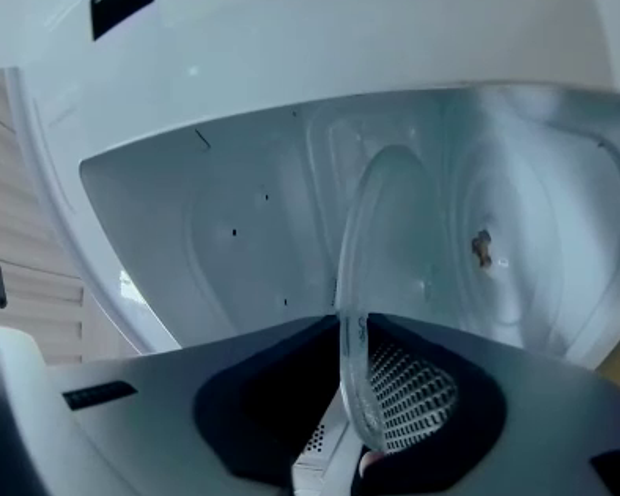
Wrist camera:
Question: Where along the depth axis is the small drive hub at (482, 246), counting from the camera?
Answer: 18.2 cm

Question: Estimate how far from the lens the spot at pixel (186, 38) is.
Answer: 3.3 cm

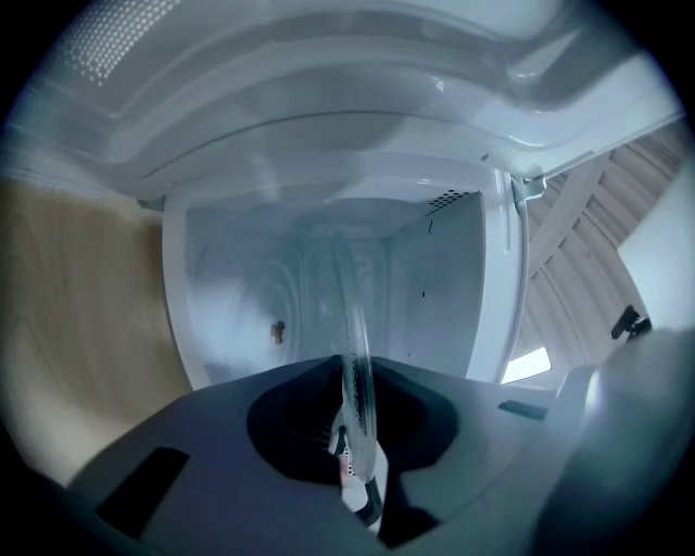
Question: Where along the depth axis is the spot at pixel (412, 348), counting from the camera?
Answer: 23.3 cm

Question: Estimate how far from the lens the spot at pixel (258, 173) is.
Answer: 6.4 cm

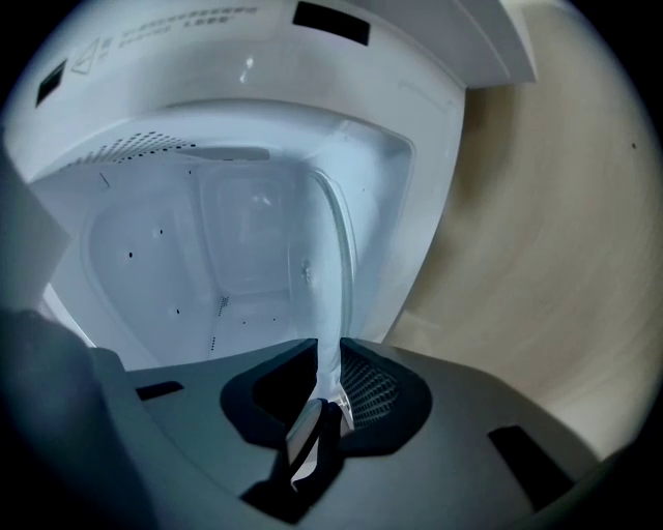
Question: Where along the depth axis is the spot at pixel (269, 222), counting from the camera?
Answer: 28.9 cm

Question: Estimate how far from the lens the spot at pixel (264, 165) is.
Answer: 22.1 cm

